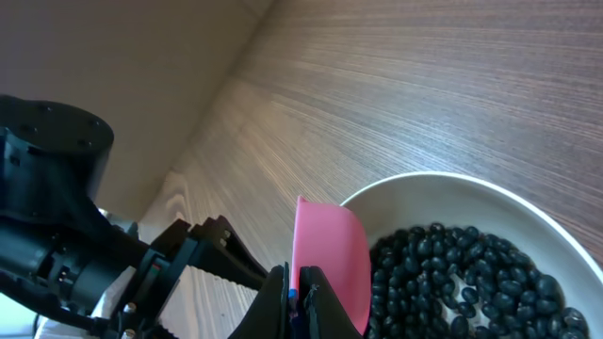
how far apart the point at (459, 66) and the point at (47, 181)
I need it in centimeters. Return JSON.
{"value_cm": 35.2}
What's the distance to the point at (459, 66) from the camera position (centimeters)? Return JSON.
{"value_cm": 30.6}
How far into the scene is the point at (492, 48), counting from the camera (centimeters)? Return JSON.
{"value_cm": 28.7}
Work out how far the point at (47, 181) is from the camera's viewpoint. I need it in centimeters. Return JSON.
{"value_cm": 17.6}
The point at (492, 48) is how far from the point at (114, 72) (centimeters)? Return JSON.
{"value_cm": 73.8}
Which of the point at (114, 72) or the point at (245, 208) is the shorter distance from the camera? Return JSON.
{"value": "point at (245, 208)"}
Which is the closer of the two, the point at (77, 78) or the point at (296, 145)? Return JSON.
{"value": "point at (296, 145)"}
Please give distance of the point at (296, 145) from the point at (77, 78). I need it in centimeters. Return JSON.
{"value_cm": 55.6}
